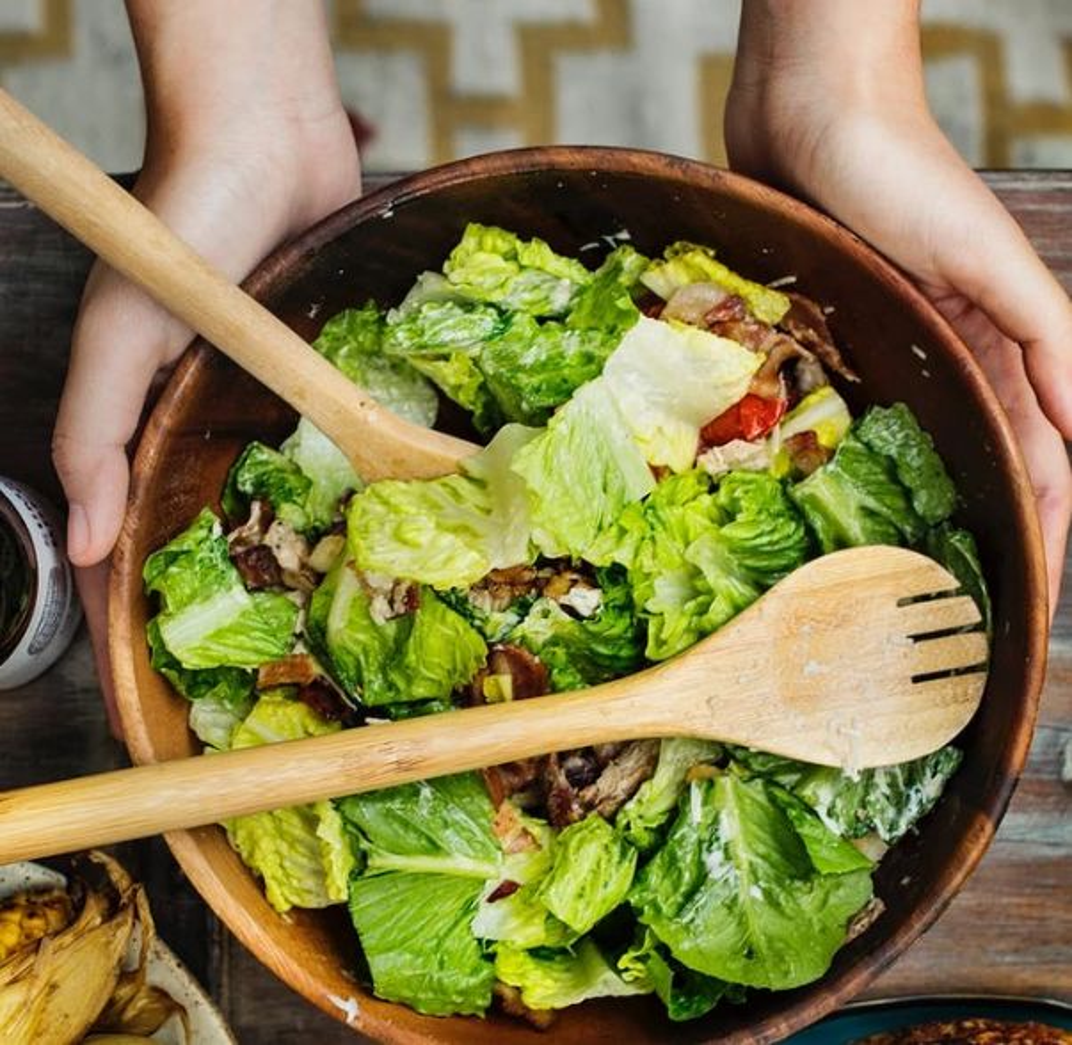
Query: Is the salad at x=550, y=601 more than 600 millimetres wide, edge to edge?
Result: No.
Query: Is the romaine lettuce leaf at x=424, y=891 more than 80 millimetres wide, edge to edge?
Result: No.
